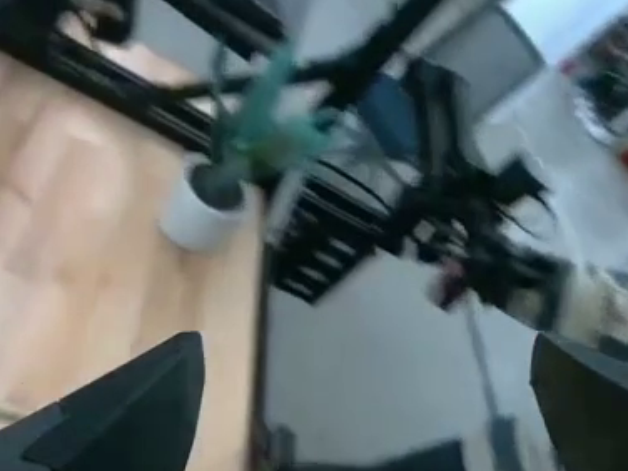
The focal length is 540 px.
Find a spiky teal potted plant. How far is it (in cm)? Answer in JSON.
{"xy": [263, 142], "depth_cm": 60.8}
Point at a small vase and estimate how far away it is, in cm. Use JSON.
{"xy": [196, 224], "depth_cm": 63.3}
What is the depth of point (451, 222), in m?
0.80
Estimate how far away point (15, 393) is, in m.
0.46
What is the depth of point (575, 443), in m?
0.09
